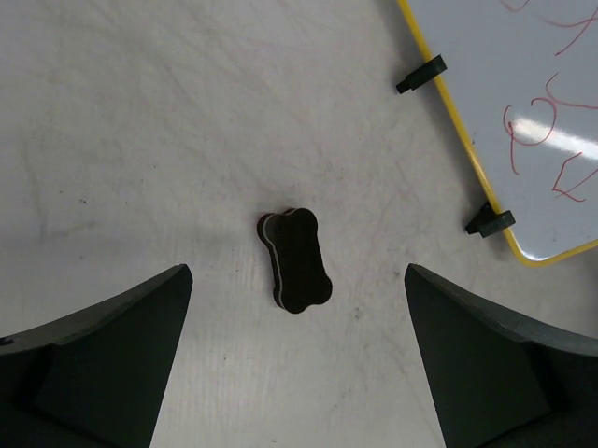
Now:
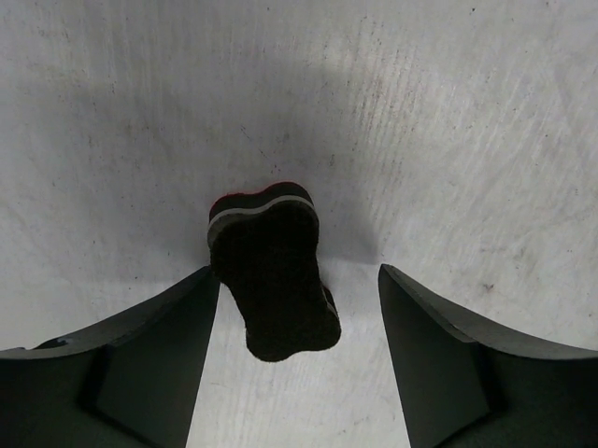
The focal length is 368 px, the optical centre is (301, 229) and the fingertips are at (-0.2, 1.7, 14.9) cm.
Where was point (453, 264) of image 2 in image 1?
[377, 258]
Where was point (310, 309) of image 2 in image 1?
[316, 272]
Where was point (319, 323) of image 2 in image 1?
[320, 282]
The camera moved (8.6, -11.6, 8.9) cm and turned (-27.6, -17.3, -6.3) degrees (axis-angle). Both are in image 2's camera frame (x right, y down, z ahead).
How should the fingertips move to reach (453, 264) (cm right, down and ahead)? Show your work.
Match in image 1: (377, 258)
Lens distortion: small
Corrected for the turn = (377, 258) rotated by (27.6, 17.3, 6.3) degrees = (526, 80)
Disparity in y = 80 - 264 = -184 px
Pixels from centre = 80 - 229 = -149 px
Depth = (focal length * move down - pixels from centre * move ahead) / disparity = (368 * (-11.6) - (-149) * 8.9) / (-184) = (-4268.8 - (-1326.1)) / (-184) = -2942.7 / (-184) = 16.0 cm
Right of the camera = (x - centre x) * depth / focal length = (453 - 301) * 16.0 / 368 = 6.6 cm
Down from the camera = (y - centre y) * depth / focal length = (264 - 229) * 16.0 / 368 = 1.5 cm
From the fingertips = (right, down, depth) - fingertips = (6.6, 1.5, 16.0) - (-0.2, 1.7, 14.9) = (6.8, -0.2, 1.1) cm
Between the fingers? no
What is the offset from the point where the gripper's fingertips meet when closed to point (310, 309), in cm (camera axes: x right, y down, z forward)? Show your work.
Match in image 1: (316, 272)
Lens distortion: small
Corrected for the turn = (316, 272) rotated by (27.6, 17.3, 6.3) degrees = (444, 93)
Disparity in y = 93 - 309 = -216 px
Pixels from centre = 93 - 229 = -136 px
Depth = (focal length * move down - pixels from centre * move ahead) / disparity = (368 * (-11.6) - (-136) * 8.9) / (-216) = (-4268.8 - (-1210.4)) / (-216) = -3058.4 / (-216) = 14.2 cm
Right of the camera = (x - centre x) * depth / focal length = (310 - 301) * 14.2 / 368 = 0.3 cm
Down from the camera = (y - centre y) * depth / focal length = (309 - 229) * 14.2 / 368 = 3.1 cm
From the fingertips = (right, down, depth) - fingertips = (0.3, 3.1, 14.2) - (-0.2, 1.7, 14.9) = (0.5, 1.4, -0.7) cm
Between the fingers? yes
